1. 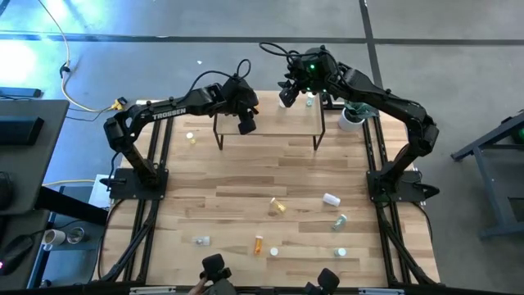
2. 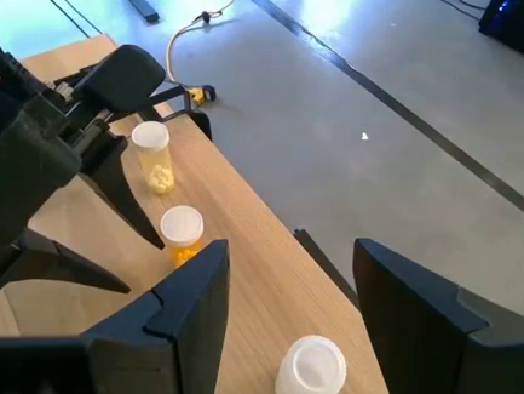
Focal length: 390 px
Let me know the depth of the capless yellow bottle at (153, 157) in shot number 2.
294 millimetres
